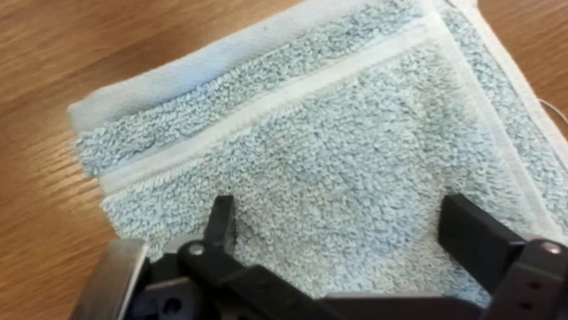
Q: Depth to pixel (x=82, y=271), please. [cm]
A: 16.9 cm
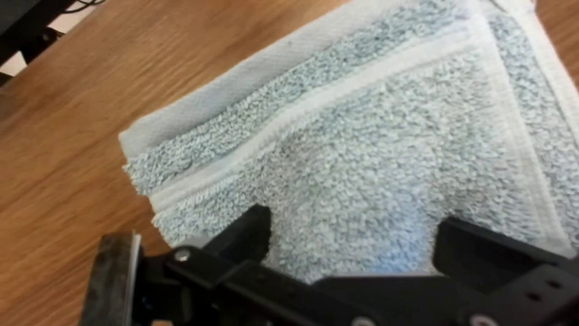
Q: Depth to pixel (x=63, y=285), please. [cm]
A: 17.9 cm
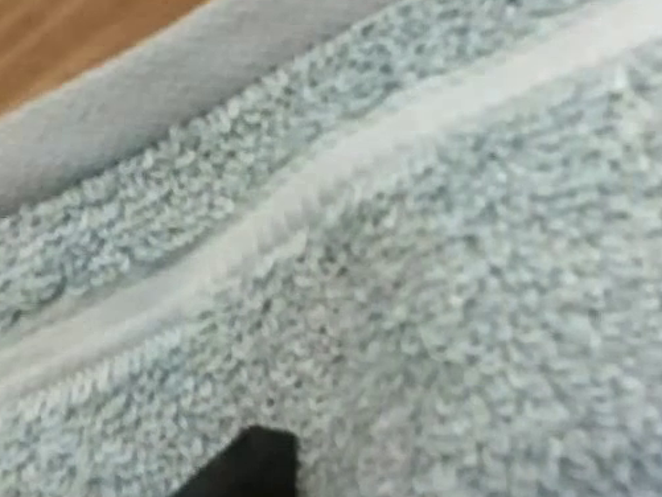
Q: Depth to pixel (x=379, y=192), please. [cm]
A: 15.1 cm
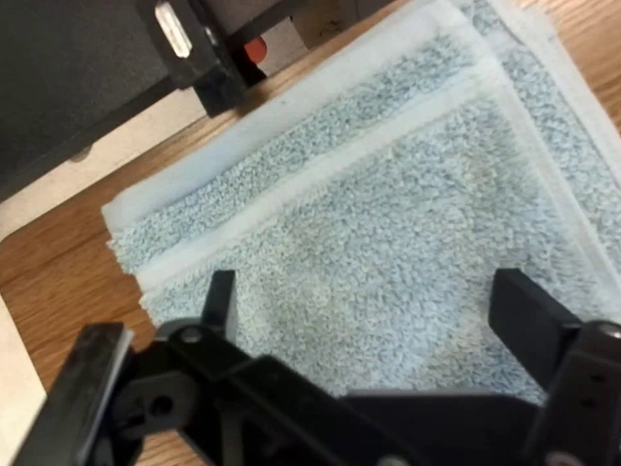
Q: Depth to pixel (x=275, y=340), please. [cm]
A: 20.0 cm
